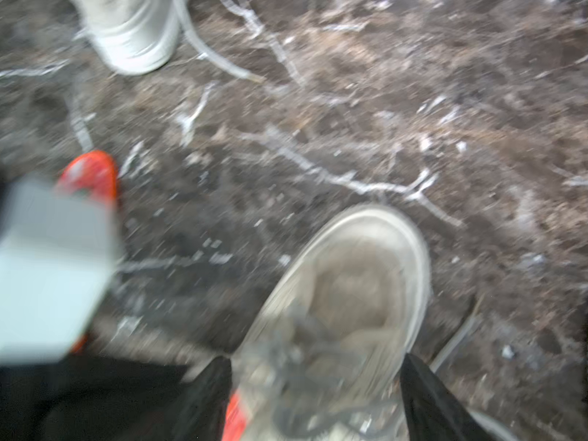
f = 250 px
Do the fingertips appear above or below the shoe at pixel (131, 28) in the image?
below
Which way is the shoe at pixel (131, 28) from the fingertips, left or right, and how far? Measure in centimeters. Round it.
left: 18
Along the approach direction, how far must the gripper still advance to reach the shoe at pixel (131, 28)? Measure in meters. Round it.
0.24
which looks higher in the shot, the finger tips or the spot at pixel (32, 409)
the finger tips
